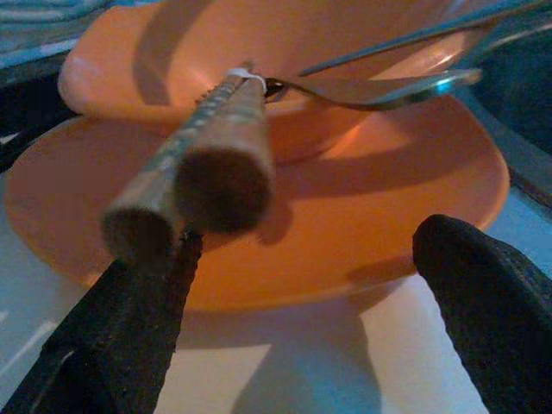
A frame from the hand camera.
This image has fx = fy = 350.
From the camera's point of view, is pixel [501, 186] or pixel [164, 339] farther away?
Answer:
pixel [501, 186]
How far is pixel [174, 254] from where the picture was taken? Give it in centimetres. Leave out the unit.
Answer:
7.9
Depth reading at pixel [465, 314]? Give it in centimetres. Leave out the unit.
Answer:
7.7
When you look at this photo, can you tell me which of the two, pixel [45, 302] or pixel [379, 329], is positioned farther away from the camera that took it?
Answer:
pixel [45, 302]
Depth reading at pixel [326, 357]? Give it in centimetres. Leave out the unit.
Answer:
11.2
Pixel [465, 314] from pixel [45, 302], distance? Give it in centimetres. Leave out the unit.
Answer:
14.9
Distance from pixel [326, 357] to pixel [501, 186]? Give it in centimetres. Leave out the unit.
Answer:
8.4
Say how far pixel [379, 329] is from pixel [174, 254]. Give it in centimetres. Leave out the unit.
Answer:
7.4
